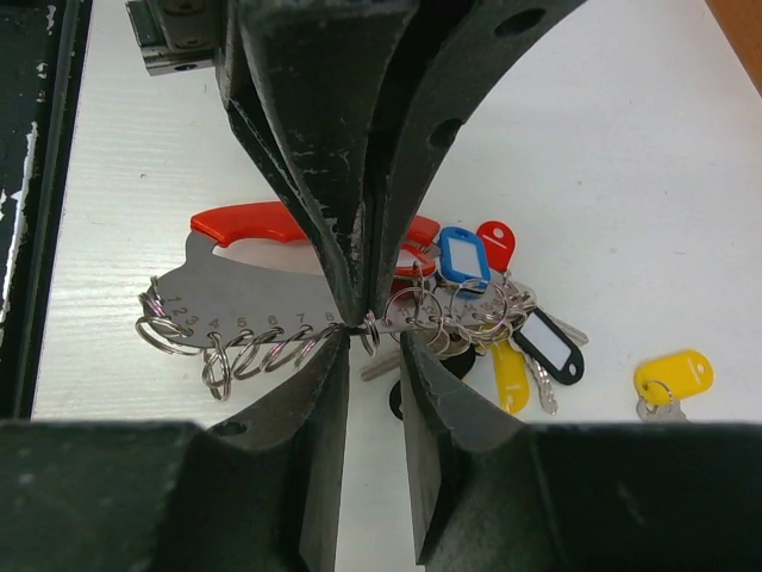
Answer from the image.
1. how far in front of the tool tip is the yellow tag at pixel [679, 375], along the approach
About 3.4 cm.
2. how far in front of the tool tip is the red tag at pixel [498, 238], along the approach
About 9.1 cm.
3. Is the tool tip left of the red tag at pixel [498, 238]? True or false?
true
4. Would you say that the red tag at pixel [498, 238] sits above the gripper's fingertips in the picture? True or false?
True.
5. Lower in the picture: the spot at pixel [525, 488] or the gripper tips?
The spot at pixel [525, 488].
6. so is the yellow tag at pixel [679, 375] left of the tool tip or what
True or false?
false
